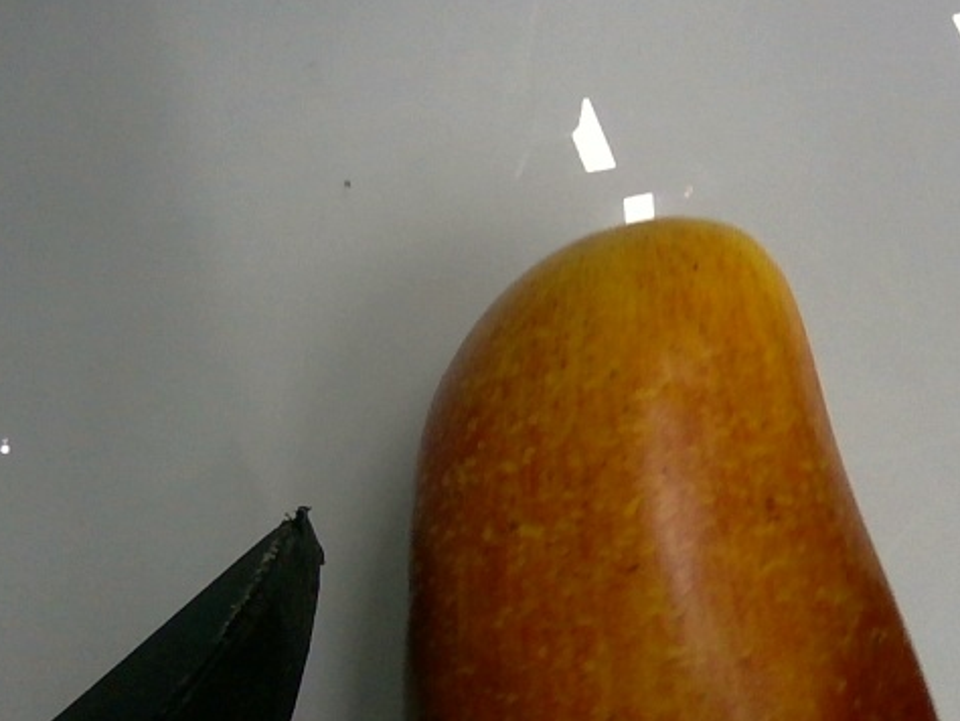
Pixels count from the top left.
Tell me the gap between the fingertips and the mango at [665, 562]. about 2.2 cm
